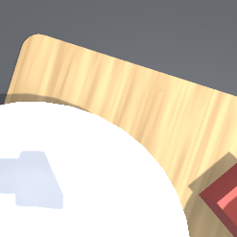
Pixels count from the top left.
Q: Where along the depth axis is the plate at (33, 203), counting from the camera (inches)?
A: Roughly 7.3 in.
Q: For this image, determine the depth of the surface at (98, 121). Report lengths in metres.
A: Looks like 0.186 m.
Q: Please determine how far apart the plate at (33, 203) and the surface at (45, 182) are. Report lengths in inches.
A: Best guess: 0.7 in.
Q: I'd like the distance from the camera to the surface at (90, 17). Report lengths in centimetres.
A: Around 20.4 cm.
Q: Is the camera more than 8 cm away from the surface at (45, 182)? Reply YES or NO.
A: YES
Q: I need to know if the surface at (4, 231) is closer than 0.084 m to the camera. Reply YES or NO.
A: NO
